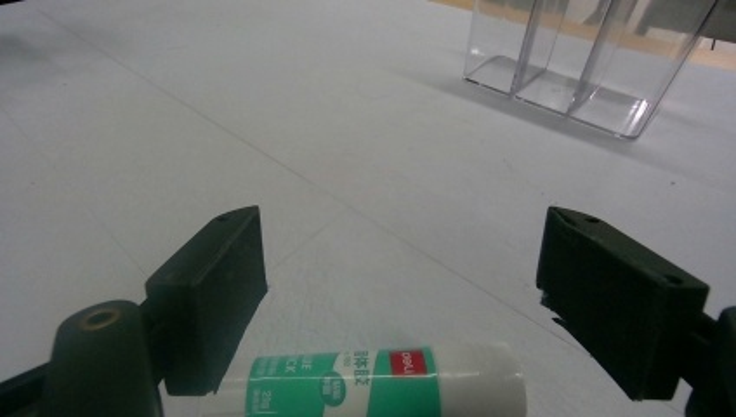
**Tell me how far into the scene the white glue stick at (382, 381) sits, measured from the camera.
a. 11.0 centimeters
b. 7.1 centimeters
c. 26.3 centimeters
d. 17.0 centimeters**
a

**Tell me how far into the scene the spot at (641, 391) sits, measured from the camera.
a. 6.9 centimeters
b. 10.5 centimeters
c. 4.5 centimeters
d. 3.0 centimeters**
a

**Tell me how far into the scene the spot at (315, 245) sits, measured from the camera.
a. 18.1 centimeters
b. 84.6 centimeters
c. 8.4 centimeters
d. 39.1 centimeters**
a

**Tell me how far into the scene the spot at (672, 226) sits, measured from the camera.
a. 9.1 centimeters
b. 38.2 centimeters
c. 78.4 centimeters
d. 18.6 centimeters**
d

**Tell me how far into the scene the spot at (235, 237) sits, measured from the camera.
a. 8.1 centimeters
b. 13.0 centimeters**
a

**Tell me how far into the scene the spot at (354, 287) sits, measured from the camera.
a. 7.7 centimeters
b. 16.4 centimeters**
b

